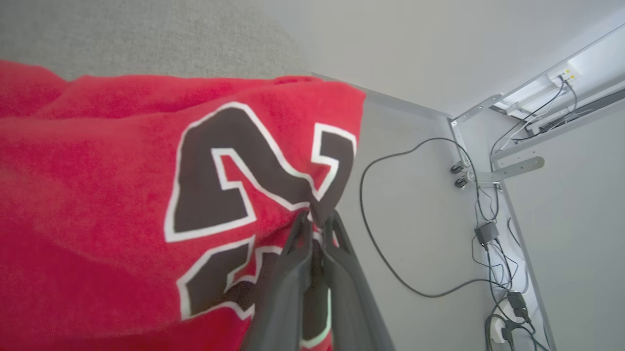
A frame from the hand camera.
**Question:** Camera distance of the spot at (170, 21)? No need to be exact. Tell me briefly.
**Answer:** The spot at (170, 21) lies at roughly 9 in from the camera.

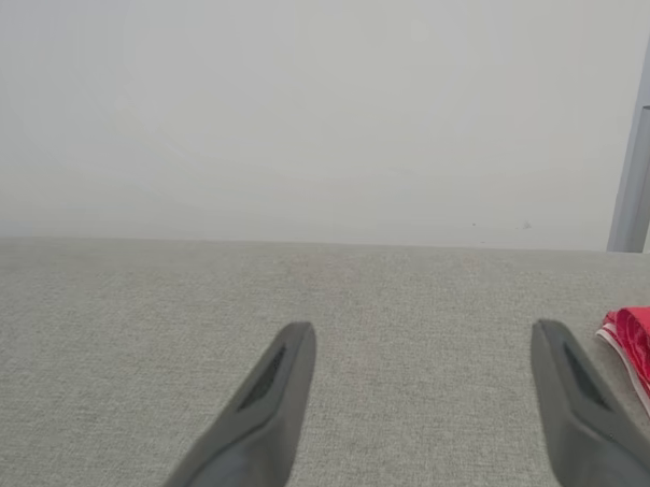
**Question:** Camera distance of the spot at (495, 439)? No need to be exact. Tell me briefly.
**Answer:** The spot at (495, 439) lies at roughly 10 in from the camera.

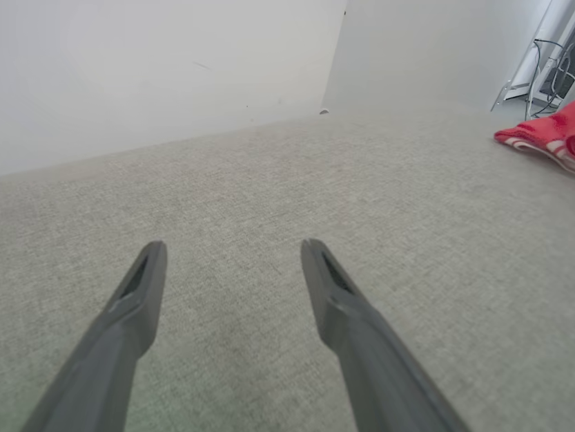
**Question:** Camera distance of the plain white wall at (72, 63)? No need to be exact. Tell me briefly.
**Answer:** The plain white wall at (72, 63) lies at roughly 13 in from the camera.

